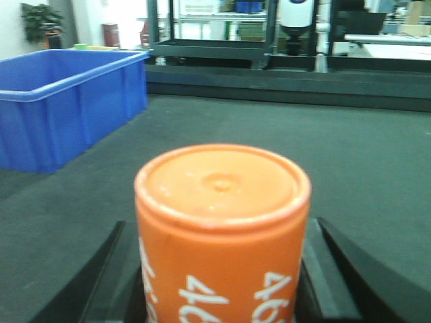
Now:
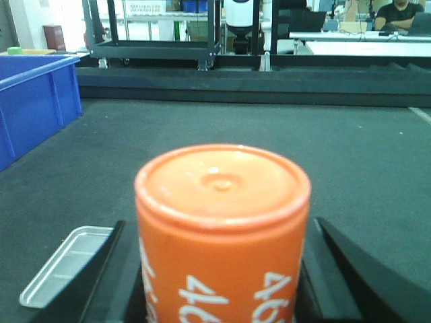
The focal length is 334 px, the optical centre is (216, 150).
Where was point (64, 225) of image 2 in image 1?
hidden
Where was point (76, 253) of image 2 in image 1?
hidden
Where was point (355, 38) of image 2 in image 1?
[418, 41]
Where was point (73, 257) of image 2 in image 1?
hidden
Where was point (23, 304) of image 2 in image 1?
hidden
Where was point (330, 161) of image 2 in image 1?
[398, 167]
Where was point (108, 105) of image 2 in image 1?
[169, 101]
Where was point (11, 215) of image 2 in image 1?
[89, 196]
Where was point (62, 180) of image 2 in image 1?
[132, 168]
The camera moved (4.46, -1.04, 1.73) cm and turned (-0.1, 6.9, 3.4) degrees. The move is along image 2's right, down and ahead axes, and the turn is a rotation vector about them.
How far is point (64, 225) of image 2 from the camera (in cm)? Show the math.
Match in image 1: hidden, so can't triangulate
Estimated depth ≈ 52.6 cm
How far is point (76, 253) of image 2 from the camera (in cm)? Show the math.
Match in image 1: hidden, so can't triangulate
Estimated depth ≈ 46.6 cm
